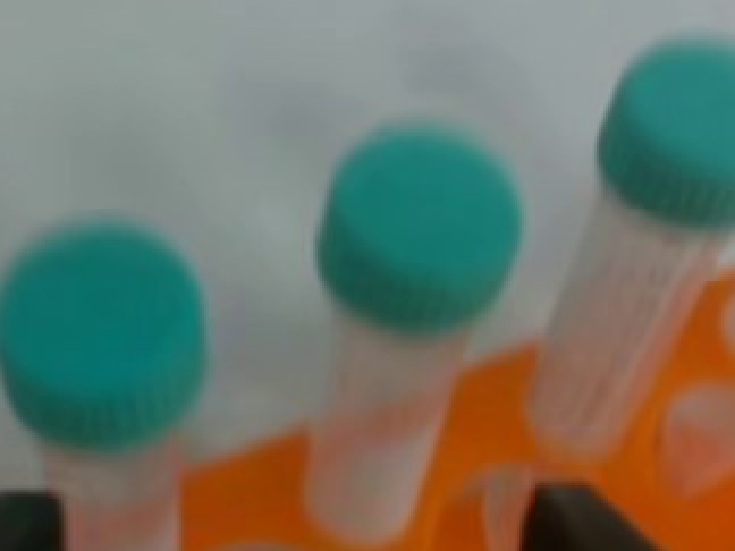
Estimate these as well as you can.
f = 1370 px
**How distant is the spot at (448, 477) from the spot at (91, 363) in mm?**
About 92 mm, straight-line.

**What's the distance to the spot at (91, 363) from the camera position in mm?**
That's 165 mm.

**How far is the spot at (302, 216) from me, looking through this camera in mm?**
The spot at (302, 216) sits about 317 mm away.

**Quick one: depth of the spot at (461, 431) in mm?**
I'd estimate 245 mm.

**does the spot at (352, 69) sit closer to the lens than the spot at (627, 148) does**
No.

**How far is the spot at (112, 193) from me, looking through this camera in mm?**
I'd estimate 315 mm.

